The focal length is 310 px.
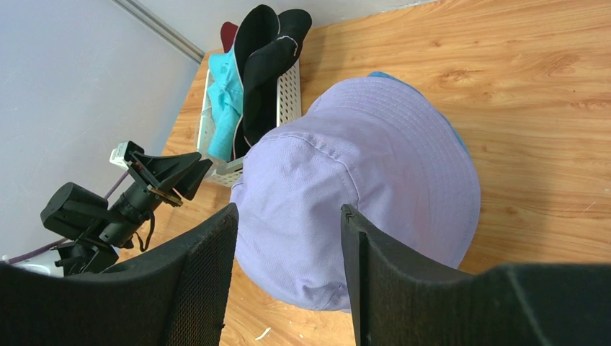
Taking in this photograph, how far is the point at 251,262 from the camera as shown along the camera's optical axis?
0.816 feet

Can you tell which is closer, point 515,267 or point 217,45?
point 515,267

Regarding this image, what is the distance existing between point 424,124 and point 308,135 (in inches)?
4.50

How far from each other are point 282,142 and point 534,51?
14.80 inches

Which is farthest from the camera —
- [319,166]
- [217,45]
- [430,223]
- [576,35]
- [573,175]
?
[217,45]

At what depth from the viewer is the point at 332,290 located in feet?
0.723

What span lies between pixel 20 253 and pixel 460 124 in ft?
3.046

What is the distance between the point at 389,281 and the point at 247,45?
53.4 centimetres

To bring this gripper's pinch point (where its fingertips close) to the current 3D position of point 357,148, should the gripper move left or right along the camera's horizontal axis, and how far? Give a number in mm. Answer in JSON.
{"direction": "right", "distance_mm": 45}

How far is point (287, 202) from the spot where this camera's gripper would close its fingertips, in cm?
6.7

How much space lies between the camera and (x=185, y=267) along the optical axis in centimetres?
8.2

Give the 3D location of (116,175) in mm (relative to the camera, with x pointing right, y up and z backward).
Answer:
(-497, -12, -821)

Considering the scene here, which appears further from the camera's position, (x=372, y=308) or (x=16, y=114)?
(x=16, y=114)

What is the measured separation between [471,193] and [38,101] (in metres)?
0.870

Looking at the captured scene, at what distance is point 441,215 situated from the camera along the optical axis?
249 millimetres

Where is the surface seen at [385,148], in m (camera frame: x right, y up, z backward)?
(0.064, 0.017, -0.237)

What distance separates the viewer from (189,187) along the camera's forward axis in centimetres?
52.7

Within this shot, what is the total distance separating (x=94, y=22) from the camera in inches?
29.57

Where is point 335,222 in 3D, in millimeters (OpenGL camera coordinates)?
(22, -35, -211)

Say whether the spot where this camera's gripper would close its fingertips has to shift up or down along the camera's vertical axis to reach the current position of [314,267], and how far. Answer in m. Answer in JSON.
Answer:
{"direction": "down", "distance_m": 0.048}

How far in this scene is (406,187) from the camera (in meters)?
0.229

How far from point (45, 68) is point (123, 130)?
0.208 meters

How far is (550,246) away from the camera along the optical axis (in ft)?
1.030

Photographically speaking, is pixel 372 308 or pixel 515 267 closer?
pixel 515 267

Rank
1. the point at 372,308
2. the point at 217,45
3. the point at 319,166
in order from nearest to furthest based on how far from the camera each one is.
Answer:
the point at 372,308 → the point at 319,166 → the point at 217,45

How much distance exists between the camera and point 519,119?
1.226ft

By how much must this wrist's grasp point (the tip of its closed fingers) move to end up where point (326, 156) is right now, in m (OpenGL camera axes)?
(0.022, 0.030, -0.066)
